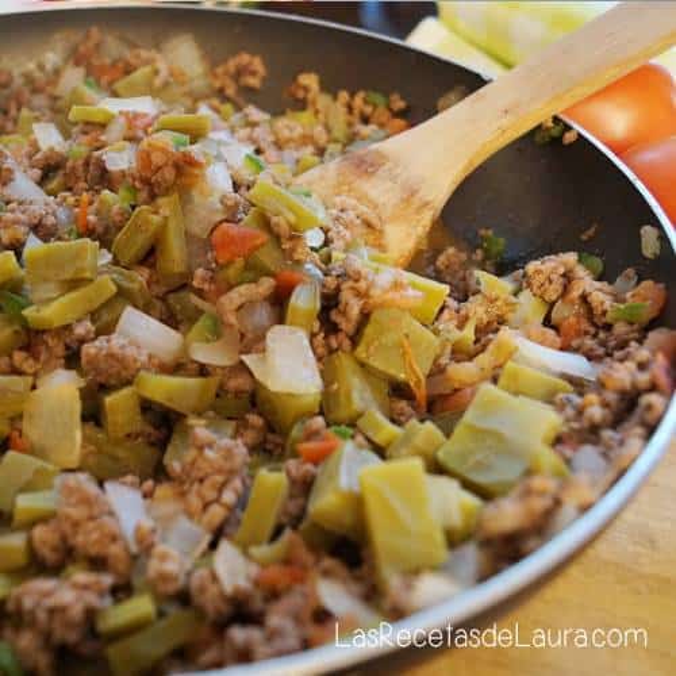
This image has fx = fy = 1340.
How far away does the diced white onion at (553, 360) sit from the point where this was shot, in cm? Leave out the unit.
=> 32.7
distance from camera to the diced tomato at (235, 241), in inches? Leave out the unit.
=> 12.8
